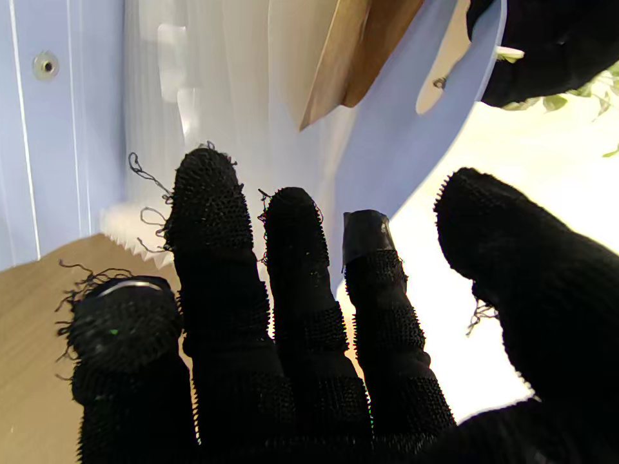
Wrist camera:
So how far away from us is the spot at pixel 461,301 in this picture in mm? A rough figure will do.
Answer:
448
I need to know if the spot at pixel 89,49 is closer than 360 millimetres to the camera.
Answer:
Yes.
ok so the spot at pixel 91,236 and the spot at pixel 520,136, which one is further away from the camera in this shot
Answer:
spot at pixel 520,136
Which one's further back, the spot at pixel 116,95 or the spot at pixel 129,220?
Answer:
spot at pixel 129,220
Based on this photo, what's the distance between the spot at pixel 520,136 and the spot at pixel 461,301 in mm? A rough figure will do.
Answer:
355
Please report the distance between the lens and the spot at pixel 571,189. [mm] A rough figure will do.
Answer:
525
